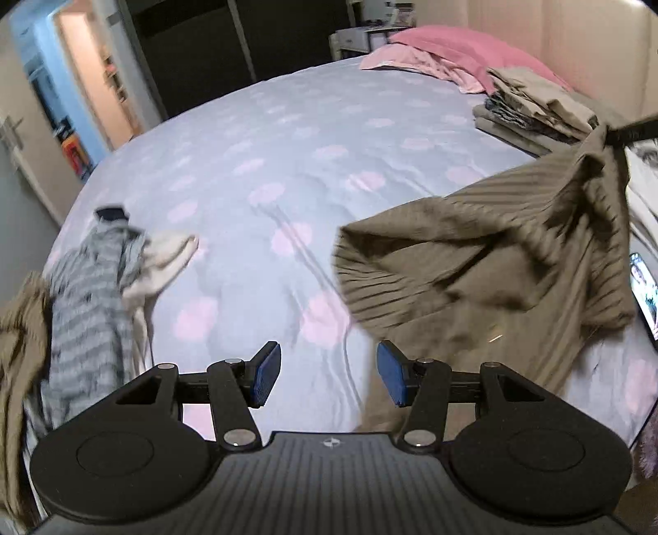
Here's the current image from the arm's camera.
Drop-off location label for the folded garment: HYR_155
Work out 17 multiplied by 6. 102
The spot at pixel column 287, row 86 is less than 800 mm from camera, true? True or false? false
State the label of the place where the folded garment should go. HYR_155
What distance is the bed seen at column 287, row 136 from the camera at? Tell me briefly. Around 697 mm.
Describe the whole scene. This is a bedroom with a large bed covered by a pale sheet with pink spots. A brown ribbed garment is stretched out on the right, more clothes lie at the left edge, and a folded stack sits near the pillows. Dark wardrobe doors and an open doorway are in the background, with a black gripper in the foreground.
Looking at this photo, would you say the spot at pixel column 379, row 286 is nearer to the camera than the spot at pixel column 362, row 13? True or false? true
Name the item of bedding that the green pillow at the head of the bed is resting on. The pillow is pink, not green; it's on another pink pillow.
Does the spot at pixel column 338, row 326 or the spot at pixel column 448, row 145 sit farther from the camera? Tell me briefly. That's the spot at pixel column 448, row 145.
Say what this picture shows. A black two-fingered gripper is in front of a bed with clothes lying on it, some of them folded in a stack.
